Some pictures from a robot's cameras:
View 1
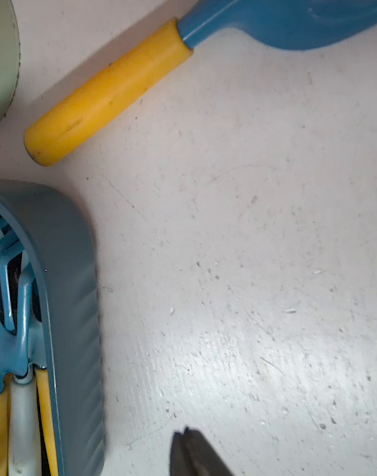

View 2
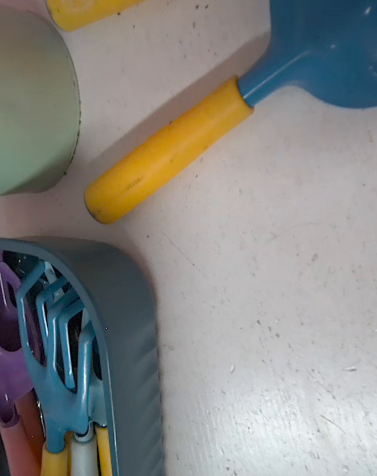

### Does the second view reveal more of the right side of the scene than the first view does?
No.

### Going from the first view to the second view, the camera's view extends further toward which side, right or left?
Left.

